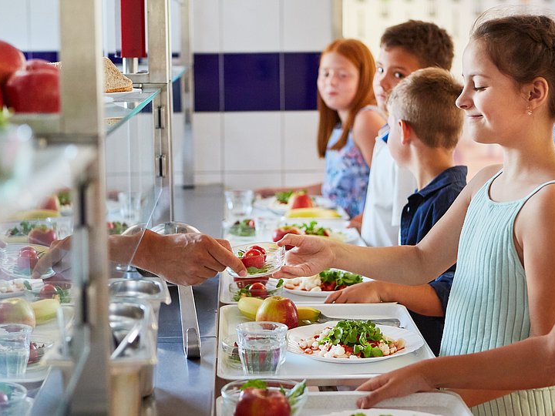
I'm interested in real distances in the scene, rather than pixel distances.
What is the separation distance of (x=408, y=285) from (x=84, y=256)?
1327 millimetres

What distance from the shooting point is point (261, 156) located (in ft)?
13.8

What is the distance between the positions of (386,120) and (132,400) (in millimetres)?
2609

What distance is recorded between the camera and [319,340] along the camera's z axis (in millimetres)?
1670

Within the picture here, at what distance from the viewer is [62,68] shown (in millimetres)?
749

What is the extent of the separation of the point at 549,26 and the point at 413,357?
2.35 ft

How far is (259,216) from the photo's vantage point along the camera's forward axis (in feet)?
11.1

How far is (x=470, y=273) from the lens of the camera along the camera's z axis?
171 cm

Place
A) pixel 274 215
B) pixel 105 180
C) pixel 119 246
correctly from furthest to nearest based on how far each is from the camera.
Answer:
pixel 274 215 → pixel 119 246 → pixel 105 180

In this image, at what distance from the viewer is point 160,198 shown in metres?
1.80

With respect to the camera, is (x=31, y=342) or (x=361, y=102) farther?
(x=361, y=102)

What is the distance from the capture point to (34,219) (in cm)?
73

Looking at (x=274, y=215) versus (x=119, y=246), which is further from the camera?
(x=274, y=215)

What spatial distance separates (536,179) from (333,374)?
21.5 inches

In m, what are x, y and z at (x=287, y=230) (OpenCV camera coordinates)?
(0.03, 0.08, 2.80)

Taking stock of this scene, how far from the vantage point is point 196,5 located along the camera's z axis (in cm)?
406

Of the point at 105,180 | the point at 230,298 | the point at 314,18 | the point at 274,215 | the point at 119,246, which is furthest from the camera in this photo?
the point at 314,18

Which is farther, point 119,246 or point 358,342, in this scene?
point 358,342

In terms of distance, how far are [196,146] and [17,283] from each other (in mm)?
3271

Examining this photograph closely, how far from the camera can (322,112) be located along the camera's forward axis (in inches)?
147

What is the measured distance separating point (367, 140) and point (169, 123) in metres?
1.69

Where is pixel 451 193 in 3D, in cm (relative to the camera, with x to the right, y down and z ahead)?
(47, -4, 222)

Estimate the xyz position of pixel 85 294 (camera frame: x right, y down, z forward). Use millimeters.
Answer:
(-181, 82, 779)
